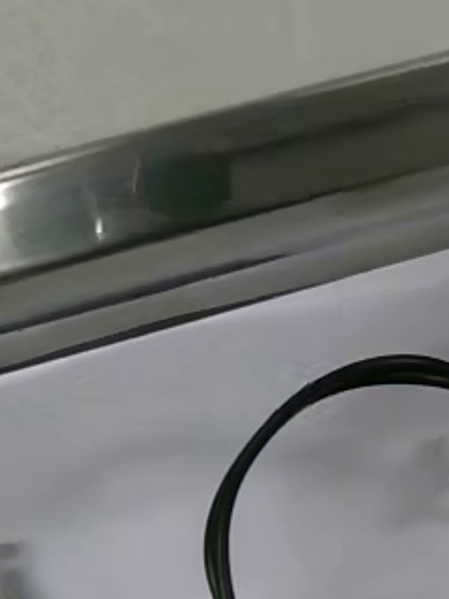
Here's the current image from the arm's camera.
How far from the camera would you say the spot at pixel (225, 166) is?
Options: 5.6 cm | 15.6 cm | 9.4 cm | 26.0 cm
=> 9.4 cm
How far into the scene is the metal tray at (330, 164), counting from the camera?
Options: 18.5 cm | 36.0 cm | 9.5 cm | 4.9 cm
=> 9.5 cm
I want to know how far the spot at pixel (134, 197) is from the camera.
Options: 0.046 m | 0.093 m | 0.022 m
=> 0.093 m
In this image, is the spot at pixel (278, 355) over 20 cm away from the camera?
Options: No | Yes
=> No
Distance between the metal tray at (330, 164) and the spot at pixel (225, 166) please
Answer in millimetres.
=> 12 mm
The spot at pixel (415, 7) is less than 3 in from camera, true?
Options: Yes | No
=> No
